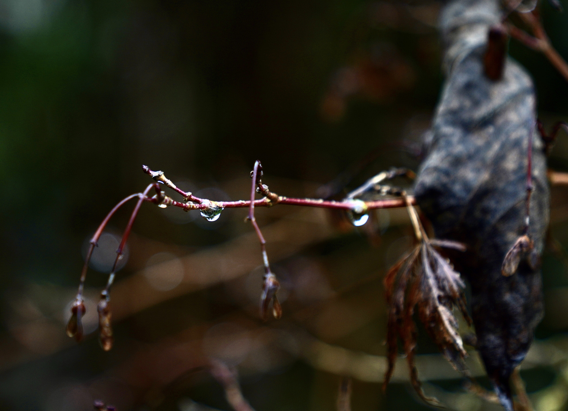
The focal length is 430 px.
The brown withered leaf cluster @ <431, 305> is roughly 1.5 cm across.
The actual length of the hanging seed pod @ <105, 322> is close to 1.1 cm.
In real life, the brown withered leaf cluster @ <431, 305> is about 3.1 cm long.
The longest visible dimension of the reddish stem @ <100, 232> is 2.4 cm.
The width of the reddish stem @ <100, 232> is 0.1 cm.
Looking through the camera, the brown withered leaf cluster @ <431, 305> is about 8.3 cm away.
